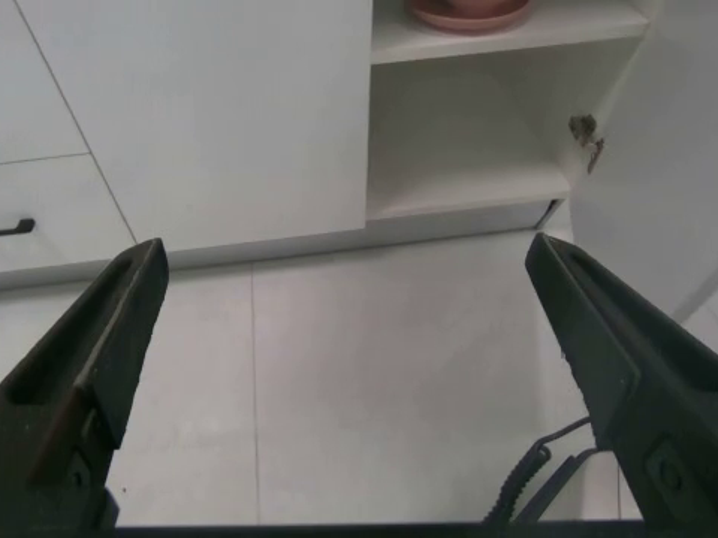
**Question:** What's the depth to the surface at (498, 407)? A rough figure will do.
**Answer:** 78 cm.

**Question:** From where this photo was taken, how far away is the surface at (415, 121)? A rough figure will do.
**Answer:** 104 cm.

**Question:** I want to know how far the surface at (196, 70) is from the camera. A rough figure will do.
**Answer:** 59 cm.

